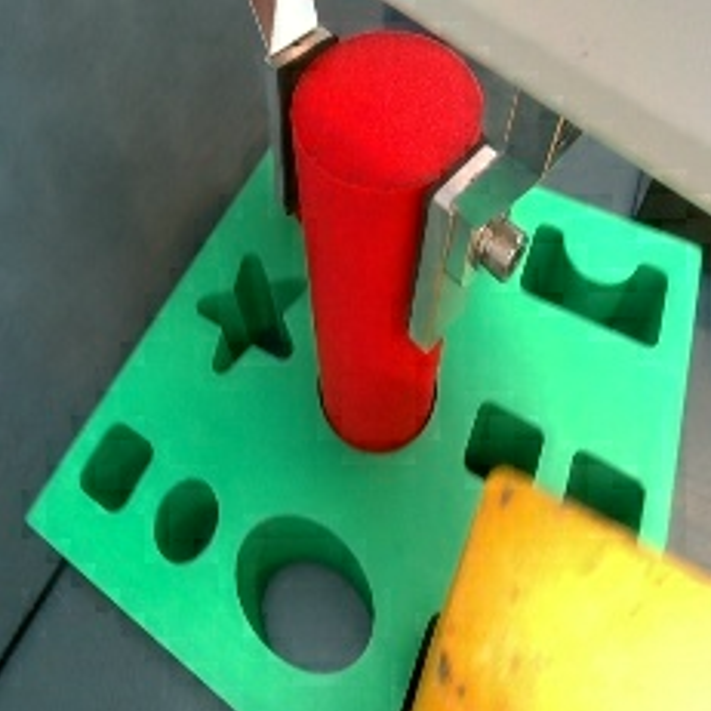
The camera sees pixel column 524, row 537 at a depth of eight centimetres.
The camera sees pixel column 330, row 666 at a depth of twenty-one centimetres.
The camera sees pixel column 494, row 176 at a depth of eleven centimetres.
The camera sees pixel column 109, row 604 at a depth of twenty-three centimetres.
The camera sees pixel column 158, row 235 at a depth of twenty-eight centimetres.
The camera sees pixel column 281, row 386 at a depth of twenty-two centimetres.
